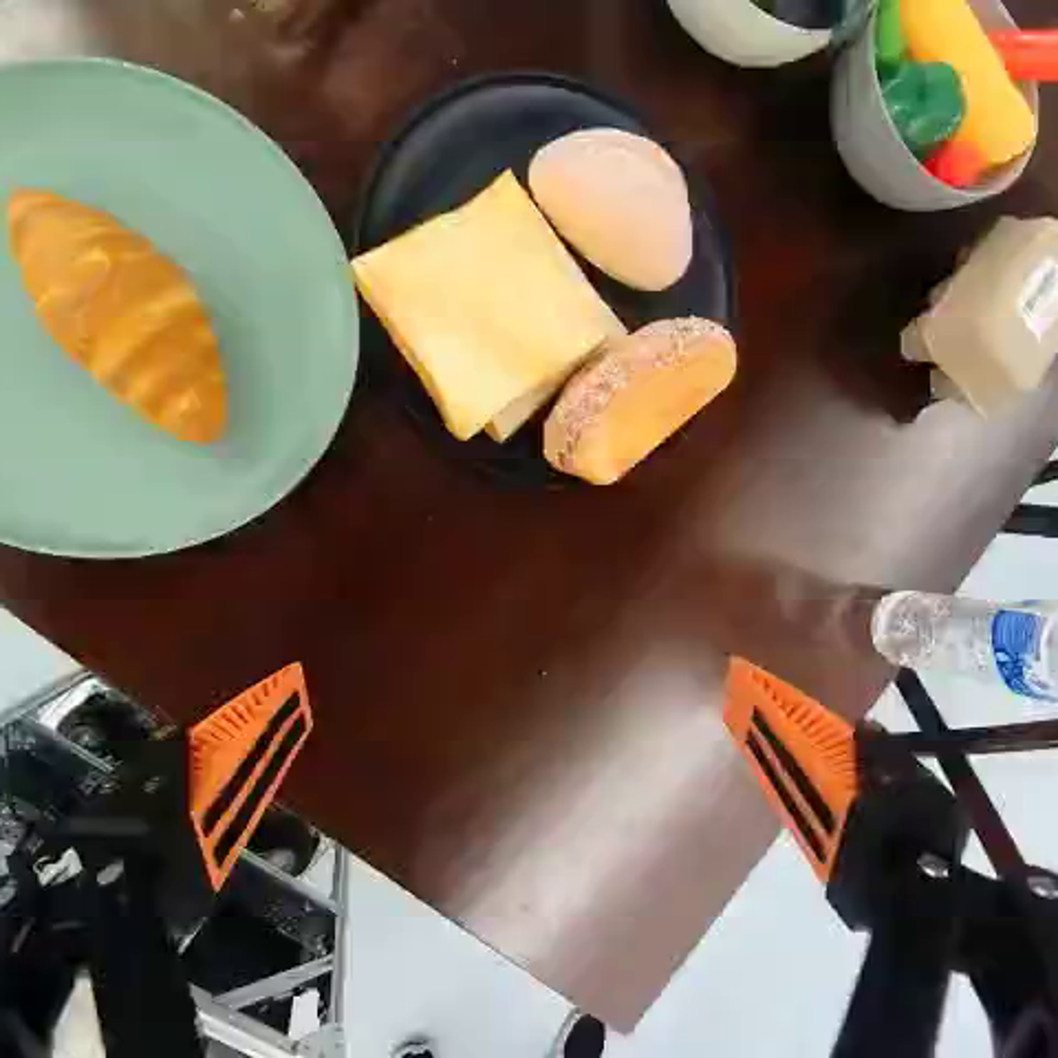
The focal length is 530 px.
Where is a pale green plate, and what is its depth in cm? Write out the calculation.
Position in the image: (272, 263)
Endpoints: (83, 60), (83, 556)
Apparent size = 556 − 60 = 496 px
Real size ≈ 25.7 cm
Distance from the camera = focal length × real size / apparent size = 530 × 25.7 / 496 = 27.5 cm
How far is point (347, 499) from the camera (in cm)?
32.6
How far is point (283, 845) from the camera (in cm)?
94.1
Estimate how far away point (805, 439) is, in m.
0.412
